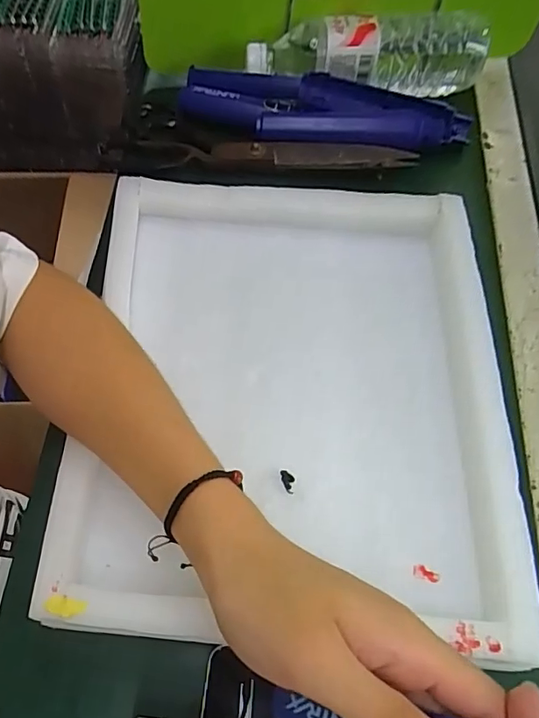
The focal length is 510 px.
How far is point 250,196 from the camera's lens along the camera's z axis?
0.454 m

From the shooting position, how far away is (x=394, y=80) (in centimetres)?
59.9

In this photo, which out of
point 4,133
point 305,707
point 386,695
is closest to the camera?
point 386,695

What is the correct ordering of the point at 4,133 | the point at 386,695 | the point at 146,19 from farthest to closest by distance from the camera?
the point at 4,133 → the point at 146,19 → the point at 386,695

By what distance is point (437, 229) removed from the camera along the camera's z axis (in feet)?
1.476

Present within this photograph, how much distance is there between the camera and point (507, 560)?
0.309m

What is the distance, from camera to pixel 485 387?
381 millimetres

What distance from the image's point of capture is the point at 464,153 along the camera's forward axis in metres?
0.565

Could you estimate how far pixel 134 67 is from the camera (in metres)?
0.766

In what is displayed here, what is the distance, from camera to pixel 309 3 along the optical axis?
23.10 inches

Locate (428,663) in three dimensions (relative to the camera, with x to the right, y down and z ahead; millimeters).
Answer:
(61, 119, 191)

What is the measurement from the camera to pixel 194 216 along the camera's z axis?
1.487ft

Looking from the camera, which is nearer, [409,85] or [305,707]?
[305,707]

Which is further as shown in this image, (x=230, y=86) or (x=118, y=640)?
(x=230, y=86)

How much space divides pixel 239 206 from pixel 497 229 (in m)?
0.240

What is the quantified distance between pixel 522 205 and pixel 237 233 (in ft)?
0.900

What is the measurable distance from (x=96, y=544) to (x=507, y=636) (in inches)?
9.49

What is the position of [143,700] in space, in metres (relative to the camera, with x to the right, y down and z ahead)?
(-0.075, 0.205, 0.268)

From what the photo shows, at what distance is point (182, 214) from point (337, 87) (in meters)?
0.210

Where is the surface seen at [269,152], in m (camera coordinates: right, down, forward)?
(-0.006, -0.186, 0.518)

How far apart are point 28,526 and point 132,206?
0.332m

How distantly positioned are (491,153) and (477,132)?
25mm

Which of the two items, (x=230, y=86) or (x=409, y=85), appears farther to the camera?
(x=409, y=85)
